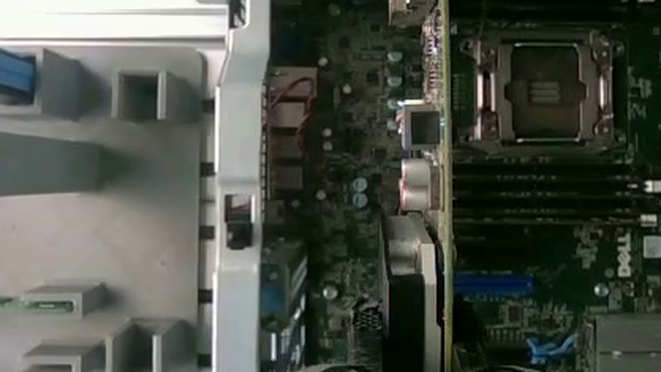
If you guide a person sharing the camera's view toward the CPU socket by clock directions, with 12 straight ahead, is it closer to 9 o'clock or 3 o'clock?
3 o'clock
One statement says the CPU socket is right of the image centre; another says it is left. Which should be accepted, the second or the first?
The first
